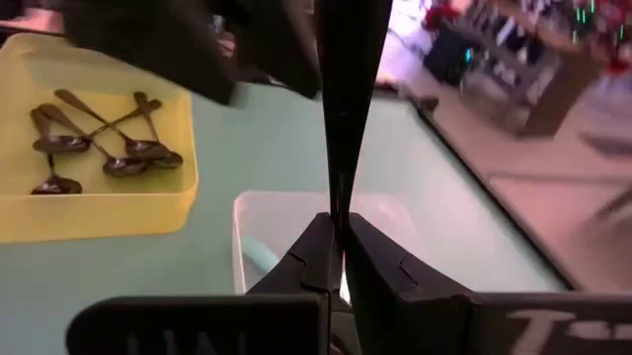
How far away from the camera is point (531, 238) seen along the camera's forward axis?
0.491m

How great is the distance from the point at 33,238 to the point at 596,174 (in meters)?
3.831

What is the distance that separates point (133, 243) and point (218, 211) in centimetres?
8.8

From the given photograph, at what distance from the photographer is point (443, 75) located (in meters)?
3.386

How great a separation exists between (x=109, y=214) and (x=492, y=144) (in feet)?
9.698

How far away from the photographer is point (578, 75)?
2.706 metres

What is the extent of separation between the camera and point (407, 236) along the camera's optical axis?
1.146ft

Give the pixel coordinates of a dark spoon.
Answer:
(345, 108)

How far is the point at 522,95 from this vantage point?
2927 mm

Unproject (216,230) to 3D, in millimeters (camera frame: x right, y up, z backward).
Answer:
(-105, -55, -337)

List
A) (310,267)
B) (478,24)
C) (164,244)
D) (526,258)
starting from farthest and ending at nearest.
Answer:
(478,24) → (526,258) → (164,244) → (310,267)

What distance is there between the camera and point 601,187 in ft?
8.931

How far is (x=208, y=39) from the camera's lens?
103 millimetres

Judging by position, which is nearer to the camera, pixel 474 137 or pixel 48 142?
pixel 48 142

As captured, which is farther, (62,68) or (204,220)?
(62,68)

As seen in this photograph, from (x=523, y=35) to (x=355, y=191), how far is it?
337.5 centimetres

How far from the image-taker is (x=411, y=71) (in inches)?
131.30

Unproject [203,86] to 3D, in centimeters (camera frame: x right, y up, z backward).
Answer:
(-3.9, 3.1, -11.0)
